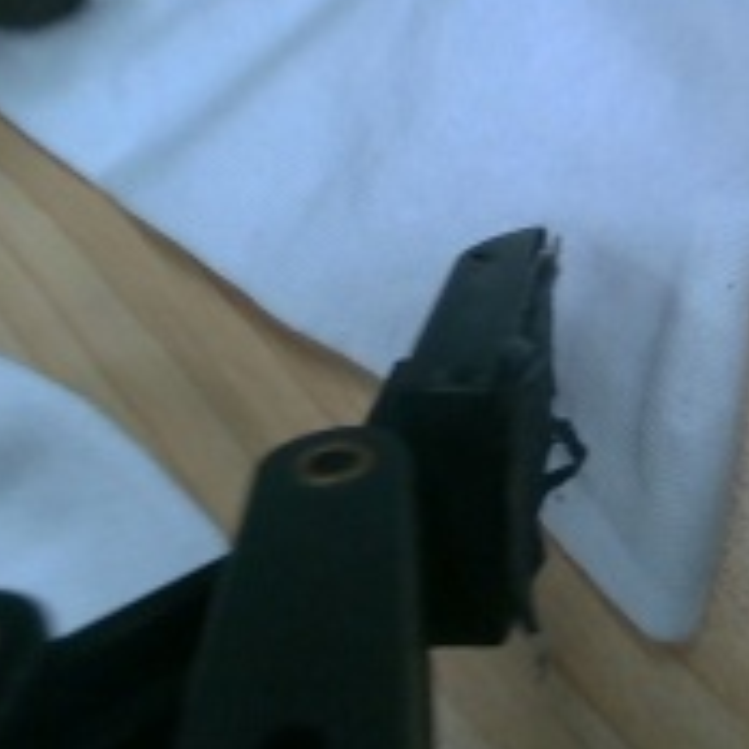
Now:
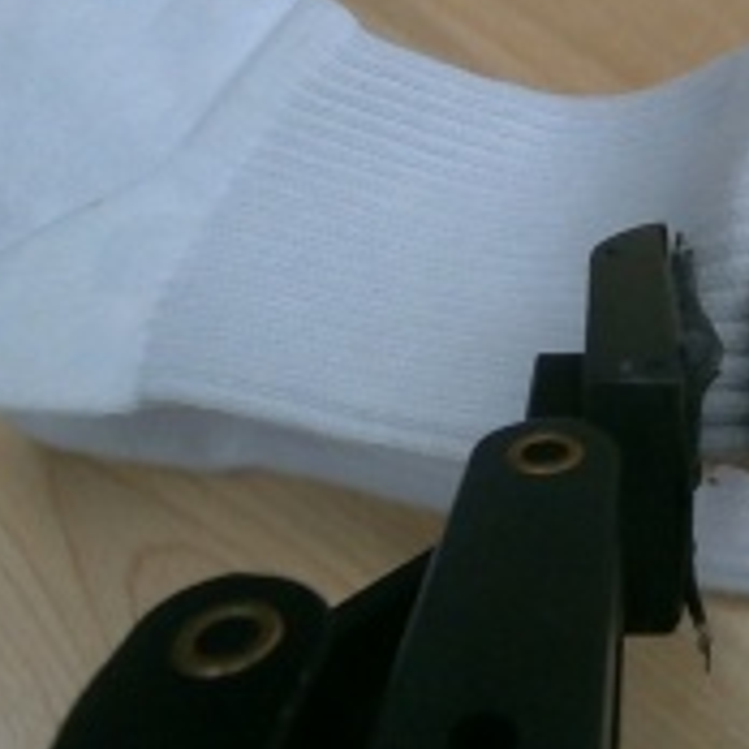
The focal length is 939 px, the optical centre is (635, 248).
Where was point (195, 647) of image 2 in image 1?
on the gripper
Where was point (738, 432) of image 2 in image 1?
on the gripper
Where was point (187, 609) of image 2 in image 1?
on the gripper
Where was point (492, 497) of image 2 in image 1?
on the gripper
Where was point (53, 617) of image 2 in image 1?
out of view
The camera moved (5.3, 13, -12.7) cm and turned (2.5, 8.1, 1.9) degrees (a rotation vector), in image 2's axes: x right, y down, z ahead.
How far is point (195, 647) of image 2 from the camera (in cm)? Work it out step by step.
Same point in image 1: it moves with the camera, so can't triangulate
Estimated depth ≈ 5.5 cm
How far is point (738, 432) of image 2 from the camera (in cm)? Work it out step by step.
Same point in image 1: it moves with the camera, so can't triangulate
Estimated depth ≈ 8.8 cm
